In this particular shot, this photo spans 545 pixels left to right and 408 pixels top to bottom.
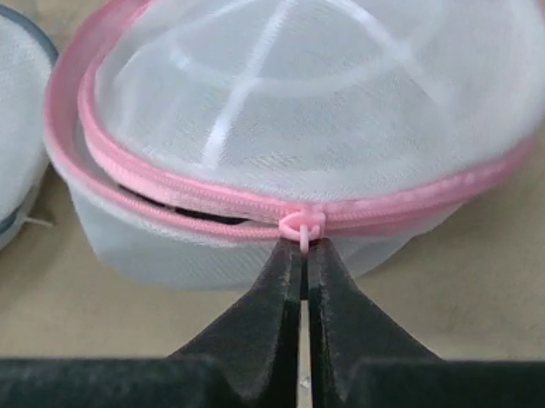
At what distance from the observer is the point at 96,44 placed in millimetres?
211

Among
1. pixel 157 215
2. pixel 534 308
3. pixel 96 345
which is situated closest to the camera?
pixel 157 215

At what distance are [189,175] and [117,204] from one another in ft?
0.074

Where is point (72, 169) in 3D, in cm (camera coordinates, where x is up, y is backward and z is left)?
(1.0, -17.7, 5.7)

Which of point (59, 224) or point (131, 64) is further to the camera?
point (59, 224)

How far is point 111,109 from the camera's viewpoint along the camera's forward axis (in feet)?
0.598

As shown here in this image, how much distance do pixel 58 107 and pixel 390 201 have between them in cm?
11.4

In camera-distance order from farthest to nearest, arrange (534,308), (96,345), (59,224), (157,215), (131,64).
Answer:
(59,224) > (96,345) > (534,308) > (131,64) > (157,215)

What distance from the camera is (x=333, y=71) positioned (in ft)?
0.529

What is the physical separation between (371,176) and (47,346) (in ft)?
0.902

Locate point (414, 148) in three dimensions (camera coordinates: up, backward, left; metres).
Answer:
(0.014, -0.155, -0.037)

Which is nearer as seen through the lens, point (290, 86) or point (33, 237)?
point (290, 86)

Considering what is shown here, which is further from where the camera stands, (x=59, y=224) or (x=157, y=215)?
(x=59, y=224)

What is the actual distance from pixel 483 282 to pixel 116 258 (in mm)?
150

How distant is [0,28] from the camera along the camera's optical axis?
0.383 meters

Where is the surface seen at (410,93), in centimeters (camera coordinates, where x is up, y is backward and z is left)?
(2.9, -16.0, -3.7)

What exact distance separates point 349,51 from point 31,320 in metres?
0.286

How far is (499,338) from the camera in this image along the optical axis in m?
0.244

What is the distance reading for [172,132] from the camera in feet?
0.541

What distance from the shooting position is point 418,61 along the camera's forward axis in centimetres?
16.5

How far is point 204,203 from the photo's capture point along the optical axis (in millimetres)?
153

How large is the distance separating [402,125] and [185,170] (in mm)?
57

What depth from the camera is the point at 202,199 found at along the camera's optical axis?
15.3 cm
